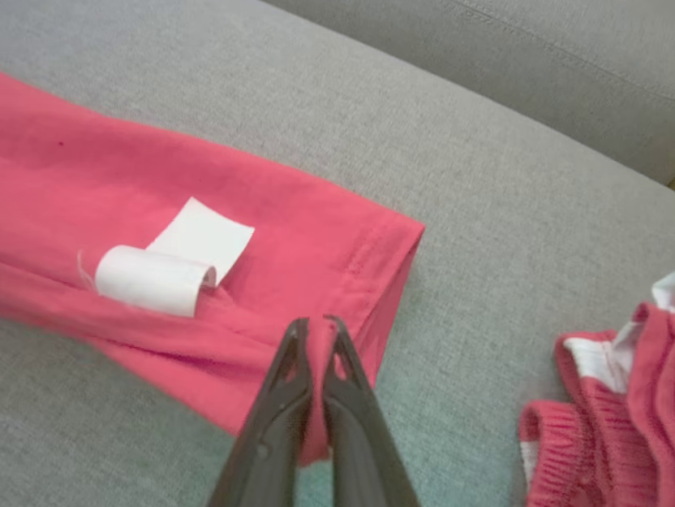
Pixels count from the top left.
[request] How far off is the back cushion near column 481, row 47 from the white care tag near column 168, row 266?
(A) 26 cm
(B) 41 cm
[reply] (B) 41 cm
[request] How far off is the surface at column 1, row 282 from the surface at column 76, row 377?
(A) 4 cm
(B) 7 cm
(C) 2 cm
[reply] (A) 4 cm
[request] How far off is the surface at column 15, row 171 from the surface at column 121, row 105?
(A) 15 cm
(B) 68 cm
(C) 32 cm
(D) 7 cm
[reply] (D) 7 cm
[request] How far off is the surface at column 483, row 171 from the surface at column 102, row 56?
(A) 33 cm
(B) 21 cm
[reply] (B) 21 cm
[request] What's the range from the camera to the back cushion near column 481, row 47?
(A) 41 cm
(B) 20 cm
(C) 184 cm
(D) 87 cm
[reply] (A) 41 cm
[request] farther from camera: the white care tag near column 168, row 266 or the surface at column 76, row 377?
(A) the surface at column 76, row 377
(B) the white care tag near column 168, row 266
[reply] (A) the surface at column 76, row 377
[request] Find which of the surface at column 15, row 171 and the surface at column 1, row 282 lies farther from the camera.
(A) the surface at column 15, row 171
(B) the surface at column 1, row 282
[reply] (A) the surface at column 15, row 171
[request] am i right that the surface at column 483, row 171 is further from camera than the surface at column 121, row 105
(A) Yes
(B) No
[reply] (A) Yes
